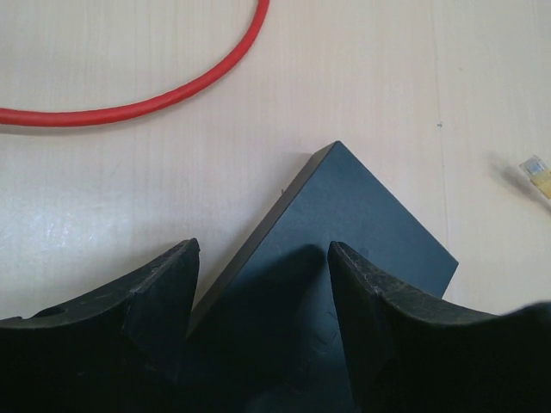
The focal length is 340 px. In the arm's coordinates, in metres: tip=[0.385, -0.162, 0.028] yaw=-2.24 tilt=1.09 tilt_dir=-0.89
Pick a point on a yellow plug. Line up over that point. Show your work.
Yellow plug: pixel (538, 172)
Going straight down, the gripper lands at: (264, 248)
Gap right in the picture ≈ 0.222 m
Gap up in the picture ≈ 0.060 m
Picture right, in the arm's axes = (cos(yaw), sin(yaw)) = (cos(-2.24), sin(-2.24)) = (-0.620, -0.784)
Picture up, in the arm's axes = (-sin(yaw), cos(yaw)) = (0.784, -0.620)
Move = gap right × picture right + gap up × picture up = 0.222 × (-0.620, -0.784) + 0.060 × (0.784, -0.620) = (-0.091, -0.211) m
Target = tip + move = (0.385, -0.162) + (-0.091, -0.211) = (0.294, -0.373) m
Distance to move = √((-0.091)² + (-0.211)²) = 0.230 m
Lined up before moving (within 0.02 m)? 0.230 ≥ 0.02, so no
